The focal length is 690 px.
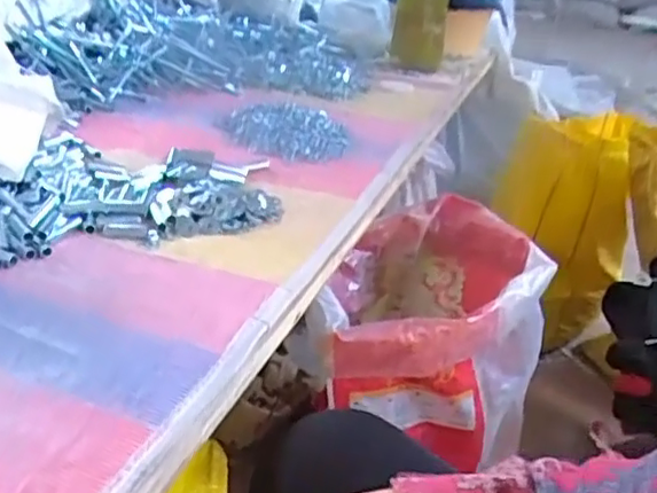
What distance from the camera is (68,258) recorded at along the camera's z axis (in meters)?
0.606

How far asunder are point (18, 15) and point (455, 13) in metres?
0.762

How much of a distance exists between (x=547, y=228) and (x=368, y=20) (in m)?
1.121

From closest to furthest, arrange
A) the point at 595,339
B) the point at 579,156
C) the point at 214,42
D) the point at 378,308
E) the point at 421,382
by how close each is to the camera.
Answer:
the point at 421,382
the point at 378,308
the point at 214,42
the point at 579,156
the point at 595,339

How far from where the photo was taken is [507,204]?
4.260 ft

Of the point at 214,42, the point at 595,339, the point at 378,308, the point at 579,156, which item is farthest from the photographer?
the point at 595,339

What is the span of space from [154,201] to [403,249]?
0.391 m

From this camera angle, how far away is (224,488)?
0.909 meters

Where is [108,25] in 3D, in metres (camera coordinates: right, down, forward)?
(-0.351, -0.352, 1.077)

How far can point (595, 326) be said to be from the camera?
1452 millimetres

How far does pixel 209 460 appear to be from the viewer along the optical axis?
93.0cm

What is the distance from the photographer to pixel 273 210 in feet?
2.356

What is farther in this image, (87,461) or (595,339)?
(595,339)

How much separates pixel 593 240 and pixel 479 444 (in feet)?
2.117

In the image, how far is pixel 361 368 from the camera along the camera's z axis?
0.786 m

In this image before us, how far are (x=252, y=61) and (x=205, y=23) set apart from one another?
11.2 centimetres

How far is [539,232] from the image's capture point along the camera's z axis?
1396 mm

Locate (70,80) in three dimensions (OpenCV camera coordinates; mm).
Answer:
(-381, -245, 995)

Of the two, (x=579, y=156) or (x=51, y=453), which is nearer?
(x=51, y=453)

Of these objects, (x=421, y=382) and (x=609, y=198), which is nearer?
(x=421, y=382)

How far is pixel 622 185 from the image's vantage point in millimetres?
1322

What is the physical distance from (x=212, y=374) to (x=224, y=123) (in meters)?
0.510

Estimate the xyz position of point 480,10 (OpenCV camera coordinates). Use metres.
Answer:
(0.308, -0.479, 1.427)
